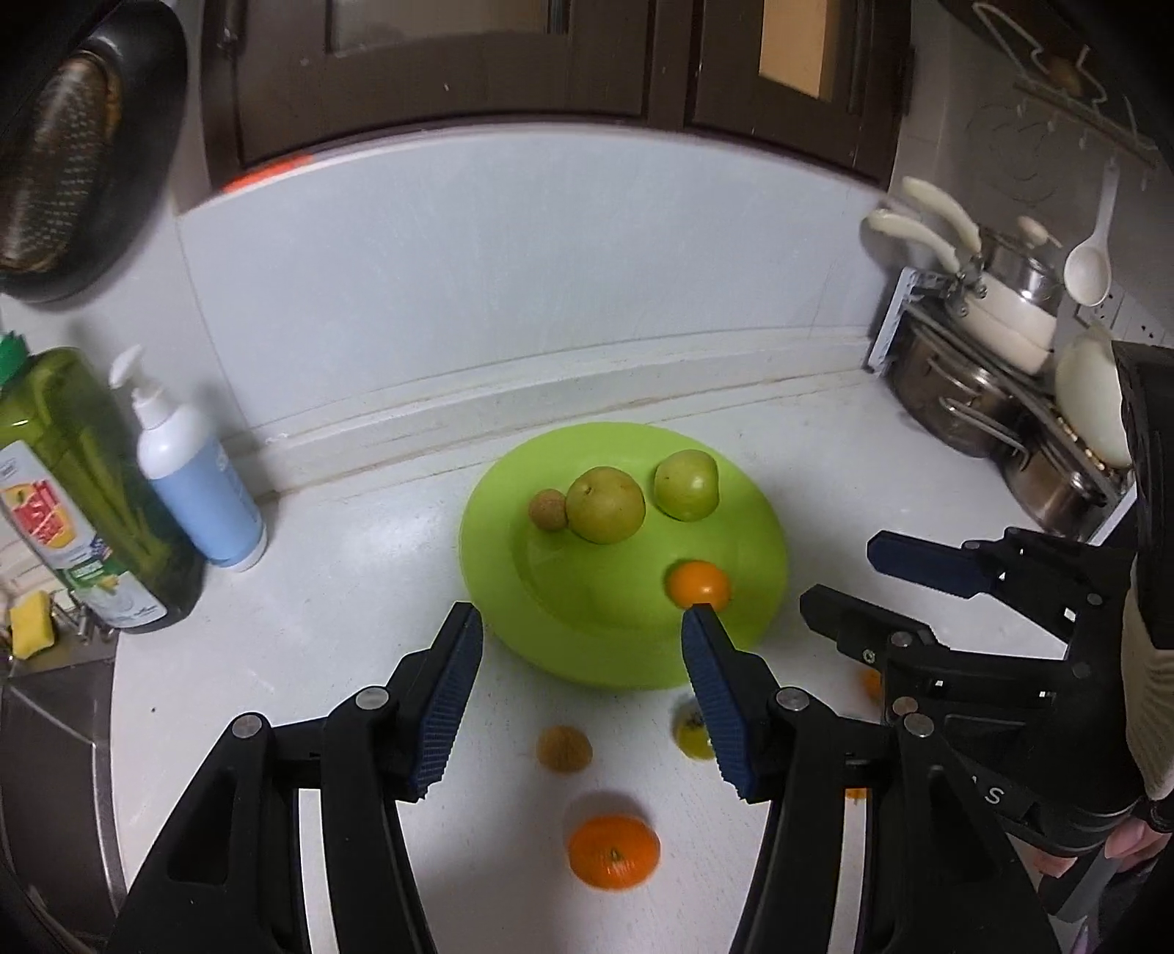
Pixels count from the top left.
Is the statement that the yellow-green fruit near x=605, y=501 outsizes the green plate near x=577, y=607 in real life untrue?
Answer: yes
If you wanted to hide one of these under the other, which would go on top, the yellow-green fruit near x=605, y=501 or the green plate near x=577, y=607?
Answer: the green plate
